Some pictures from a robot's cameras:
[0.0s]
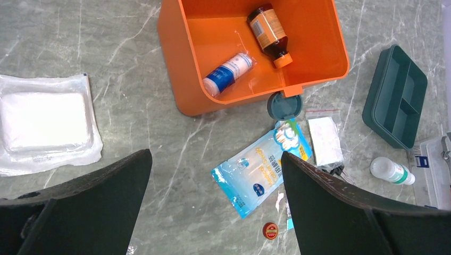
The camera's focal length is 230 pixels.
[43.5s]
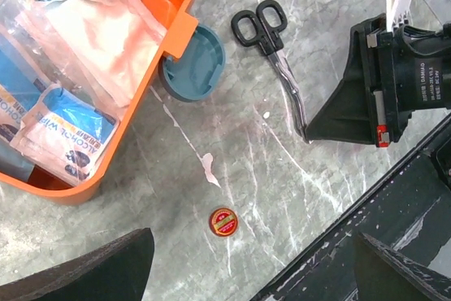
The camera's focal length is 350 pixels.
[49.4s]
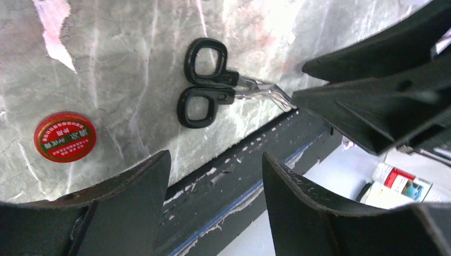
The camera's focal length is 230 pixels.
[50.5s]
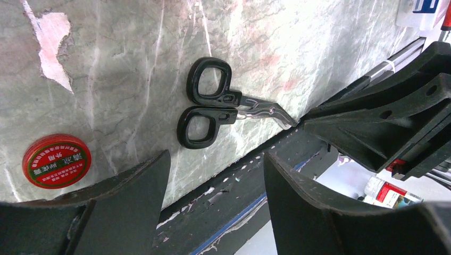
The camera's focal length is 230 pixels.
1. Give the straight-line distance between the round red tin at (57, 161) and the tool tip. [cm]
8.4 centimeters.
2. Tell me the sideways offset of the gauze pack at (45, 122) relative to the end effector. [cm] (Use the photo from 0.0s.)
Left 19.4 centimeters.
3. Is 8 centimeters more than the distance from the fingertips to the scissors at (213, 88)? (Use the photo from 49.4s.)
Yes.
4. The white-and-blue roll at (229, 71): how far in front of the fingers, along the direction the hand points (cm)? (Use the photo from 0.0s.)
19.3 centimeters.
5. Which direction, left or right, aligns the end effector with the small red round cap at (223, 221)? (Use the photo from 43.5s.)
Left.
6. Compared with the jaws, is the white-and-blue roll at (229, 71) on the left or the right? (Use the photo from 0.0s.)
Right.
